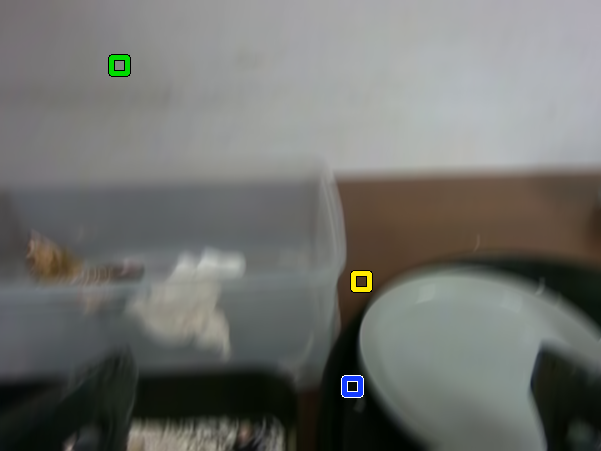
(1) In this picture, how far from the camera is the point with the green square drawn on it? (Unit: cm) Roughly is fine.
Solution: 55 cm
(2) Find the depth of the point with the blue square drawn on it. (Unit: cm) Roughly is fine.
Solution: 29 cm
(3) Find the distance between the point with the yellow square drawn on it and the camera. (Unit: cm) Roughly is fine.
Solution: 41 cm
